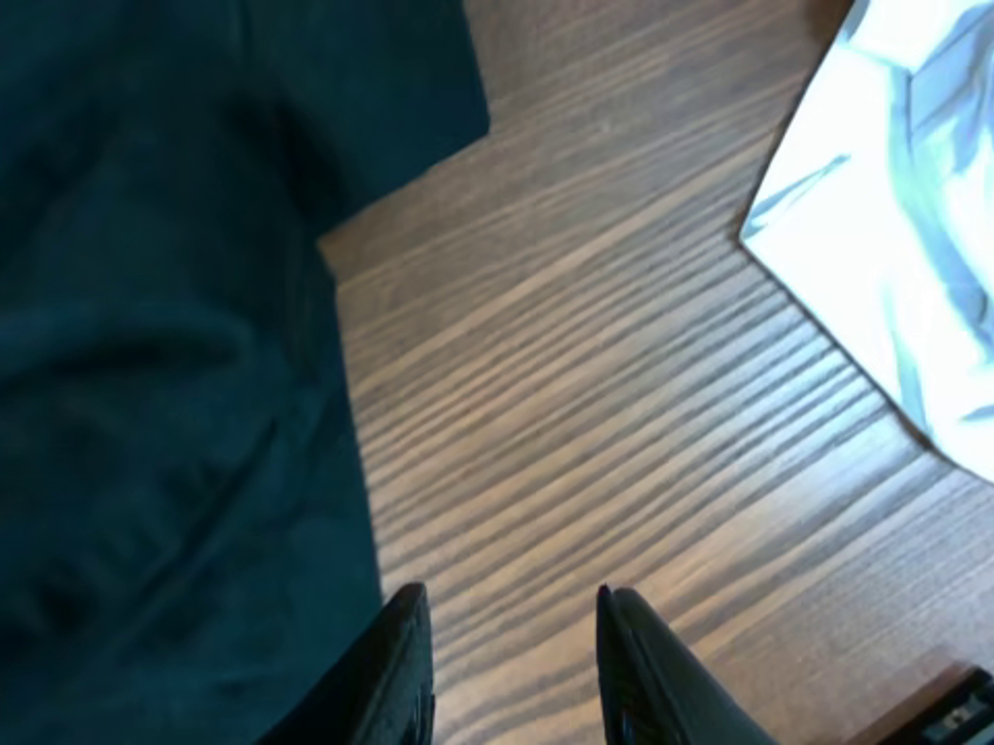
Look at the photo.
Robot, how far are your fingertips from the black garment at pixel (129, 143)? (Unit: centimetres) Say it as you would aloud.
sixteen centimetres
